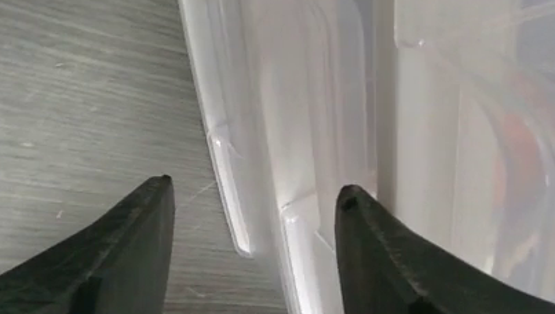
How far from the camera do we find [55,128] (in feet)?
0.750

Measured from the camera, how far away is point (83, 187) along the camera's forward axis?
24.6cm

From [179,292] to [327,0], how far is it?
0.532 feet

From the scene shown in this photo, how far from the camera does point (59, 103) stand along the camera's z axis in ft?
0.736

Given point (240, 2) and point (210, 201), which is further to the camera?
point (210, 201)

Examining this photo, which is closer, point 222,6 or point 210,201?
point 222,6

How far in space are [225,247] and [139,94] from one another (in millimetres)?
96

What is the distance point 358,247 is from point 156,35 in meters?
0.147

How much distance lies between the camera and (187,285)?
0.299m

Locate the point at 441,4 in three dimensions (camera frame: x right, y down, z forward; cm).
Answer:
(6.4, -6.0, 23.3)

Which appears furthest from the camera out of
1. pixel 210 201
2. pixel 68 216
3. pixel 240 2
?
pixel 210 201

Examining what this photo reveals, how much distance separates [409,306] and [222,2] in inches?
6.79

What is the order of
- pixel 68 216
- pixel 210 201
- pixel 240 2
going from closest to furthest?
pixel 240 2
pixel 68 216
pixel 210 201

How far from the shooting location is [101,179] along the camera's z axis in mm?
248

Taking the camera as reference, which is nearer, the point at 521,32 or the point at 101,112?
the point at 101,112

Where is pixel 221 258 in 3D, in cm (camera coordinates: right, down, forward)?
(-2.8, 5.0, 30.0)

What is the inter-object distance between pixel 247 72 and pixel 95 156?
7.1 cm

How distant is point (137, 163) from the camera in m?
0.252

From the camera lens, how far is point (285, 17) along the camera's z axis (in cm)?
21.6

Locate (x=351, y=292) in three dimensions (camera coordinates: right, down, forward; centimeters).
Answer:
(1.5, 2.7, 12.1)

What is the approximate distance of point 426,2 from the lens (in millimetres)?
229

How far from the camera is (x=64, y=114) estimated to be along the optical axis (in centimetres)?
22.7

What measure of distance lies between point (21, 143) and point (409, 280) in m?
0.183
